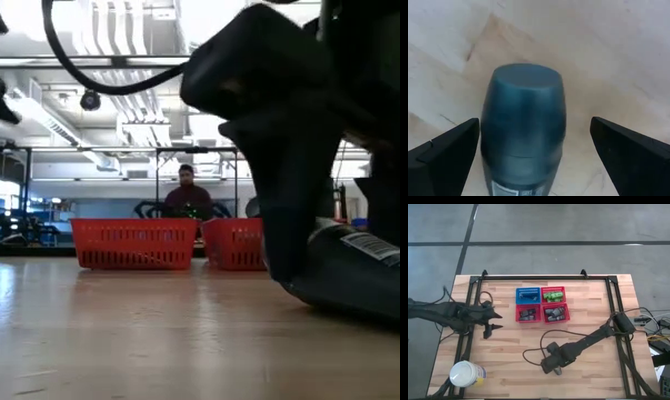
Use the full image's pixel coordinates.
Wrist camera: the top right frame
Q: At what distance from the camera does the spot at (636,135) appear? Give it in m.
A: approx. 0.082 m
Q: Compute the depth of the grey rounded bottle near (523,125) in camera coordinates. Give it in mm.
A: approx. 78 mm
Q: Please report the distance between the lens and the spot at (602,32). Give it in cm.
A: approx. 10.3 cm
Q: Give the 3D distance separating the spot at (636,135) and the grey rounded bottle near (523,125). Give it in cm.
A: approx. 5.0 cm
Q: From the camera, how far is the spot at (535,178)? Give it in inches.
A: approx. 3.5 in
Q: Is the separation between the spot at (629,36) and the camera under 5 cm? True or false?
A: false
